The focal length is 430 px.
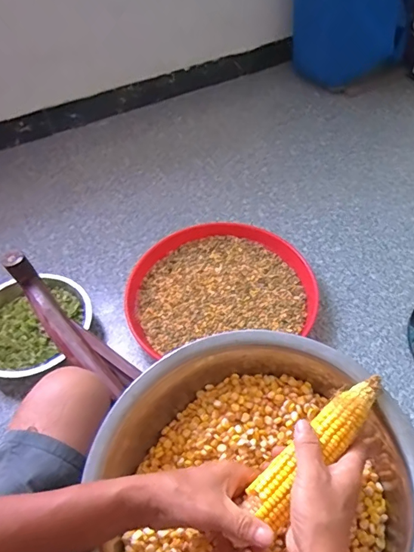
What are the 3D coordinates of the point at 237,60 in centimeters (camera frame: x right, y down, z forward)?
(13.4, -84.7, 182.2)

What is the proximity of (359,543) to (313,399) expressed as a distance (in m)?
0.162

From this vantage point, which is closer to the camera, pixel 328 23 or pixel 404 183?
pixel 404 183

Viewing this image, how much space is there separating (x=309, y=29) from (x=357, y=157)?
1.790ft

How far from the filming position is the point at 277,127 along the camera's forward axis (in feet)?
5.175

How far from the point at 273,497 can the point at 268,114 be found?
1.483 metres

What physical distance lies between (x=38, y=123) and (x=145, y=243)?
1.921 feet

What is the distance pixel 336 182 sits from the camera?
1.399m

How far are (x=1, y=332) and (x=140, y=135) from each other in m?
0.855

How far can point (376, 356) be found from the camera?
1001 millimetres

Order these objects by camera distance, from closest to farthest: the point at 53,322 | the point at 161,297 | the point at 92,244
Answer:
1. the point at 53,322
2. the point at 161,297
3. the point at 92,244

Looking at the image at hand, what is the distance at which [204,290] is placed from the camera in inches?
44.56

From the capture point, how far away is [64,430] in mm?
500

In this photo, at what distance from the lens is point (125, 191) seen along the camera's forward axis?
142.6cm

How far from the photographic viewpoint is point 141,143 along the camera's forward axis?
1564mm

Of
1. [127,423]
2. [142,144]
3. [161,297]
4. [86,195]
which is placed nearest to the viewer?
[127,423]

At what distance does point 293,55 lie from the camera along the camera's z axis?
1.790 meters

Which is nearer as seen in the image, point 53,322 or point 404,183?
point 53,322

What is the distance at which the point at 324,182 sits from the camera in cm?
140.4

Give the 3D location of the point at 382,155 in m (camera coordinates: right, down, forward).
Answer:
(0.607, -0.407, 1.474)

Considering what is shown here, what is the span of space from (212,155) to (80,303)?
2.338 ft

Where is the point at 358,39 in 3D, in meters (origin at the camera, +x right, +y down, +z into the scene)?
(0.549, -0.837, 1.590)

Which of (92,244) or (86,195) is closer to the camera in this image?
(92,244)
